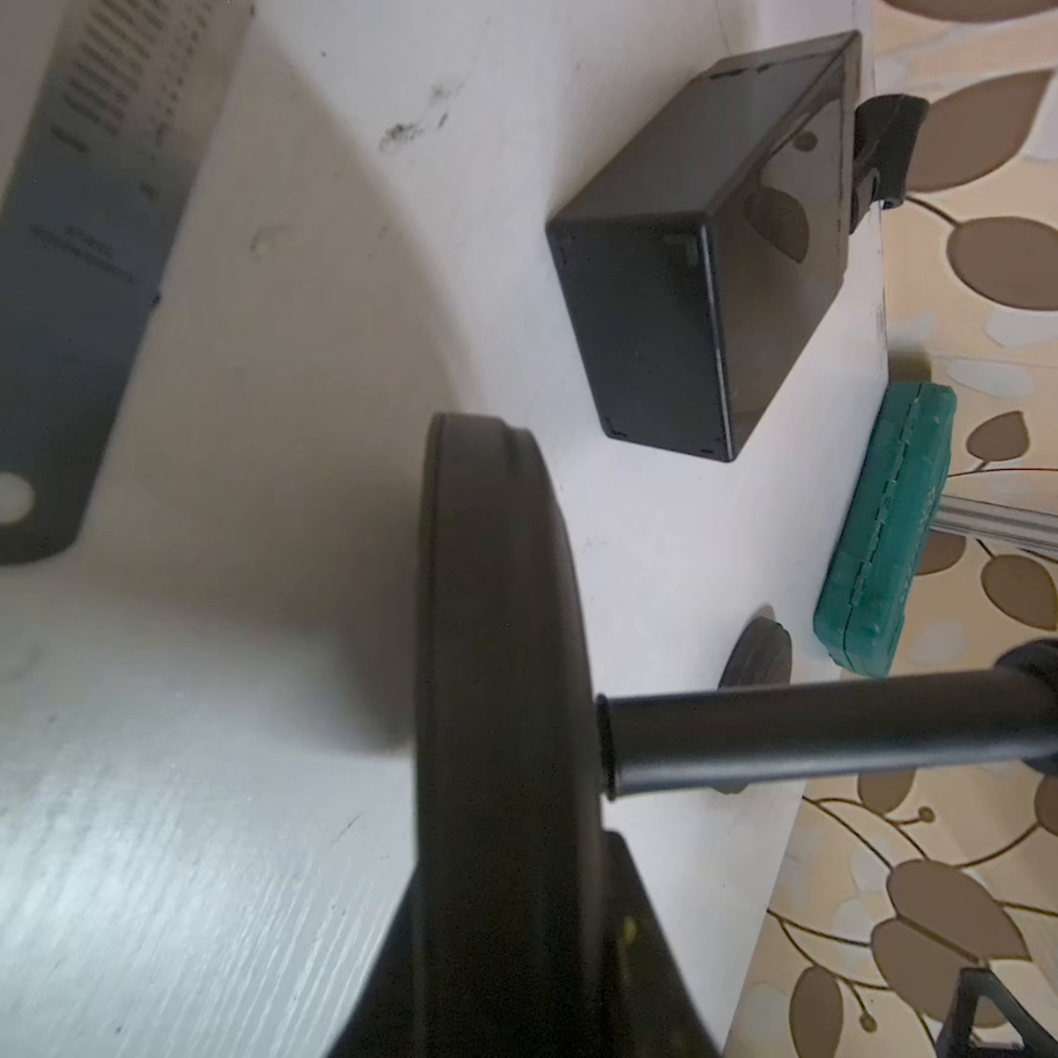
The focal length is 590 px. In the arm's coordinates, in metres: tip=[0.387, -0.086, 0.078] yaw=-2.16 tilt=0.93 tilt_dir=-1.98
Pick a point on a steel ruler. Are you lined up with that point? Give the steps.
Steel ruler: pixel (48, 303)
Spot straight below the gripper: (305, 717)
Error right in the picture ≈ -0.029 m
Error up in the picture ≈ 0.080 m
Picture right, in the arm's axes = (cos(yaw), sin(yaw)) = (cos(-2.16), sin(-2.16)) = (-0.556, -0.831)
Picture up, in the arm's axes = (-sin(yaw), cos(yaw)) = (0.831, -0.556)
Move = error right × picture right + error up × picture up = -0.029 × (-0.556, -0.831) + 0.080 × (0.831, -0.556) = (0.083, -0.020) m
New position = tip + move = (0.387, -0.086) + (0.083, -0.020) = (0.470, -0.106) m
Distance to move = √(0.083² + (-0.020)²) = 0.085 m
Lined up (within 0.02 m)? 0.085 ≥ 0.02, so no
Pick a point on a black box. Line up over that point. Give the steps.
Black box: pixel (701, 264)
Spot straight below the gripper: (305, 717)
Error right in the picture ≈ 0.082 m
Error up in the picture ≈ 0.088 m
Picture right, in the arm's axes = (cos(yaw), sin(yaw)) = (cos(-2.16), sin(-2.16)) = (-0.556, -0.831)
Picture up, in the arm's axes = (-sin(yaw), cos(yaw)) = (0.831, -0.556)
Move = error right × picture right + error up × picture up = 0.082 × (-0.556, -0.831) + 0.088 × (0.831, -0.556) = (0.028, -0.117) m
New position = tip + move = (0.387, -0.086) + (0.028, -0.117) = (0.415, -0.203) m
Distance to move = √(0.028² + (-0.117)²) = 0.120 m
Lined up before moving (within 0.02 m)? 0.120 ≥ 0.02, so no
